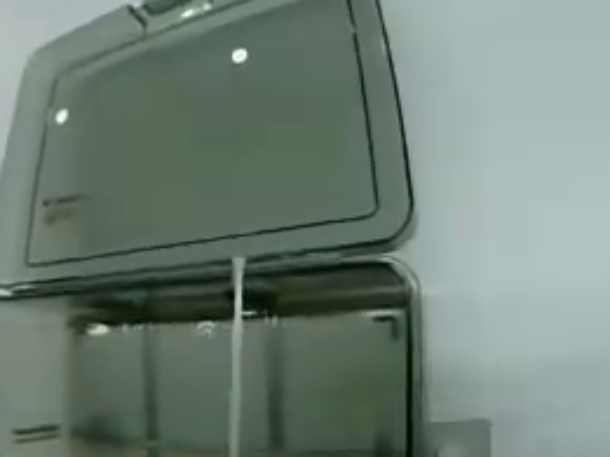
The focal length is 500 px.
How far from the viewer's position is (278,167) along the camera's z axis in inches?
5.76

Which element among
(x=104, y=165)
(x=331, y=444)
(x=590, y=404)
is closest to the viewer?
(x=590, y=404)

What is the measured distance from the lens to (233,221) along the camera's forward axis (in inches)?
5.76

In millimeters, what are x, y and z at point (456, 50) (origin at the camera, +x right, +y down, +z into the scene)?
(56, -64, 165)

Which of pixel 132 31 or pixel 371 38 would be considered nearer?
pixel 371 38

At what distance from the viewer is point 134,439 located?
17.6cm

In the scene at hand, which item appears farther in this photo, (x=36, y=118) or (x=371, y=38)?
(x=36, y=118)

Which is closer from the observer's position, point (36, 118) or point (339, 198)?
point (339, 198)

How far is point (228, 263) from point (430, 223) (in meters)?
0.066

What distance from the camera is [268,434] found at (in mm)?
159

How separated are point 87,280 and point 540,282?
0.147 meters

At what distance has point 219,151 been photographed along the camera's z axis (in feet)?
0.515

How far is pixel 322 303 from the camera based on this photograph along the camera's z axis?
0.162 m

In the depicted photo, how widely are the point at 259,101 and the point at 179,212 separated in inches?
1.73

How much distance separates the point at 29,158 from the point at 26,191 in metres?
0.016

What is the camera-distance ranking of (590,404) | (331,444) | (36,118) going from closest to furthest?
(590,404) < (331,444) < (36,118)

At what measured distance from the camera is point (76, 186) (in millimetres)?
177

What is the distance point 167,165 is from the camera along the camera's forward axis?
0.535ft

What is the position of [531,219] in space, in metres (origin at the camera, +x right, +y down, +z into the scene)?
(0.072, -0.004, 0.146)

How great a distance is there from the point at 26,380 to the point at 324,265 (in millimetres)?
137

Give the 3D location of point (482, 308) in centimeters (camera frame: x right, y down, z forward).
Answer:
(5.6, 2.4, 14.6)

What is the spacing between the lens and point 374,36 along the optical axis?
0.141 m

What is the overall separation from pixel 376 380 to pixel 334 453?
0.092ft
